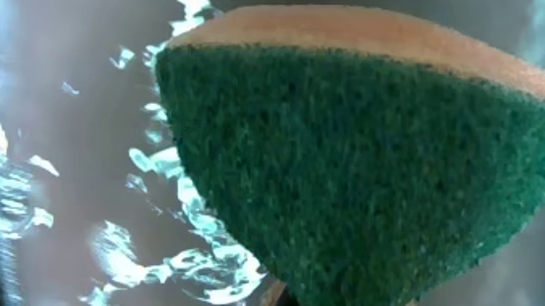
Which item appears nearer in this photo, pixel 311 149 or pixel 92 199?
pixel 311 149

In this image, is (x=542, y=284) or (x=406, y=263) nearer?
(x=406, y=263)

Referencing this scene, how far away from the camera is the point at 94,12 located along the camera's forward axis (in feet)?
0.492

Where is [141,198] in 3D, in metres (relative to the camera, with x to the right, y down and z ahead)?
(-0.039, 0.013, 0.165)

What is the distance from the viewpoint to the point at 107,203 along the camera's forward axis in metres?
0.165

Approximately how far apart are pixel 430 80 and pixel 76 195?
5.12 inches

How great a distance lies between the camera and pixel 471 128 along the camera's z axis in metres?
0.063

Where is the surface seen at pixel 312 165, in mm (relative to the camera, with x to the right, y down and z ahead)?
(5, 2, 67)

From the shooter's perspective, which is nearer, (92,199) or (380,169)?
(380,169)

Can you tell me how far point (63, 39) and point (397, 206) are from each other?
0.392 feet

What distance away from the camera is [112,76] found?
155 millimetres

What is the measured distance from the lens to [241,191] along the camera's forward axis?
0.236 ft

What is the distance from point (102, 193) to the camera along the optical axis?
16.5 cm

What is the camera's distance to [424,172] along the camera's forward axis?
0.214ft

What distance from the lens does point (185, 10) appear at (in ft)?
0.490

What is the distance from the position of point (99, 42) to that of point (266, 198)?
0.333ft

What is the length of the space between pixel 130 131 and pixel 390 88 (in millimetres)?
112

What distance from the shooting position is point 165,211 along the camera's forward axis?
0.166 meters

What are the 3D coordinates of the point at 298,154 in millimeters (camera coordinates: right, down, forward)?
(3, 0, 67)

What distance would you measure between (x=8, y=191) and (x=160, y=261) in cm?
4.8

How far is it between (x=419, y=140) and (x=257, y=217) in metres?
0.024
